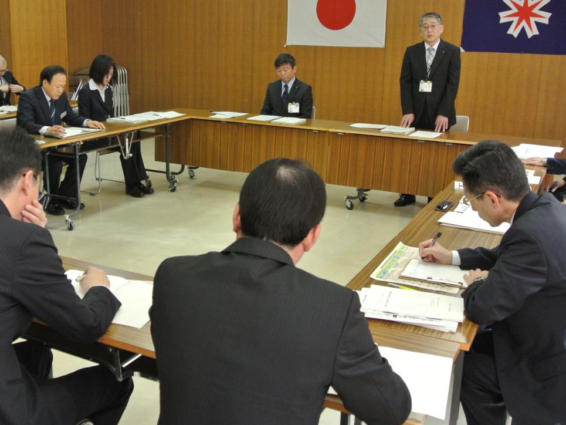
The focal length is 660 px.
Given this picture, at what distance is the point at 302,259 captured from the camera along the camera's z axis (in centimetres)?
467

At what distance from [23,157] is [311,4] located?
23.1 feet

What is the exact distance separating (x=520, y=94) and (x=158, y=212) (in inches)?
174

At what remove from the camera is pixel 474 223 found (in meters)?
3.14

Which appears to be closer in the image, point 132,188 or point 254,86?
point 132,188

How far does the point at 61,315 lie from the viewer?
174cm

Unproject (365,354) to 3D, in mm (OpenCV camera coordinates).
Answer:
(169, 293, 1378)

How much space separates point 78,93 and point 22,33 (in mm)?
2452

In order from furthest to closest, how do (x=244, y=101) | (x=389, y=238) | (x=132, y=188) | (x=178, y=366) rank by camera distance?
1. (x=244, y=101)
2. (x=132, y=188)
3. (x=389, y=238)
4. (x=178, y=366)

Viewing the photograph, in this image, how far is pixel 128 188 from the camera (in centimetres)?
628

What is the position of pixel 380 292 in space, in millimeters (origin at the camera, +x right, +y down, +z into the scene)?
(328, 271, 2260)

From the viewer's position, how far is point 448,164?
542 centimetres

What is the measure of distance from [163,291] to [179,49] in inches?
335

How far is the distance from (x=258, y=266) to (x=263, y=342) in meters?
0.15

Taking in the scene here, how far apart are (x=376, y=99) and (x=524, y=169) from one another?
627 centimetres

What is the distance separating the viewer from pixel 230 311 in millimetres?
1305

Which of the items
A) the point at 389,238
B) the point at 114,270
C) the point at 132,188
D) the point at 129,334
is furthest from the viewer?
the point at 132,188

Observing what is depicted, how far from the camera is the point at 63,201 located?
5808 mm

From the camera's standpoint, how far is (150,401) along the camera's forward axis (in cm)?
287

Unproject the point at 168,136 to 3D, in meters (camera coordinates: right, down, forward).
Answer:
(-1.13, -0.75, 6.40)

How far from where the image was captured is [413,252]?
2.68m

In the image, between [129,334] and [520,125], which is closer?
[129,334]

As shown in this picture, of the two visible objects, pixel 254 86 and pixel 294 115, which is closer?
pixel 294 115
